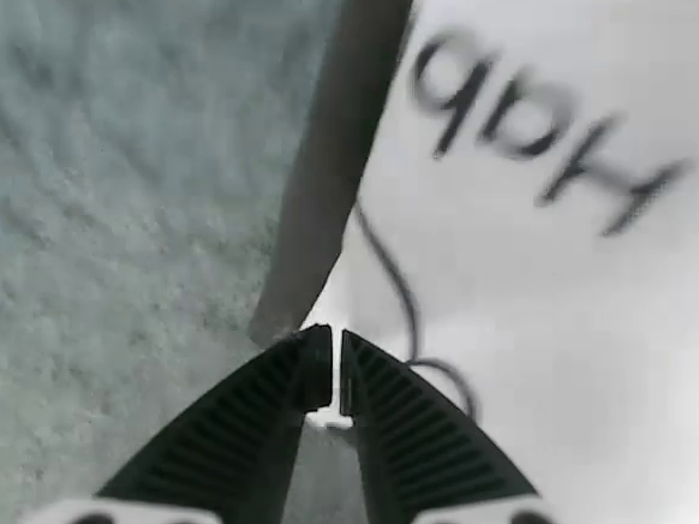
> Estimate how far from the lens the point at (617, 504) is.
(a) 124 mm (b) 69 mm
(a)
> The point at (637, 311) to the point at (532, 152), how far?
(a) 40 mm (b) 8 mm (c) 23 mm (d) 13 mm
(a)
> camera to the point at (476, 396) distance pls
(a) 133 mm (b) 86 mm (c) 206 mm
(a)
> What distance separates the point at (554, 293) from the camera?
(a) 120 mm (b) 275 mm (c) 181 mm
(a)
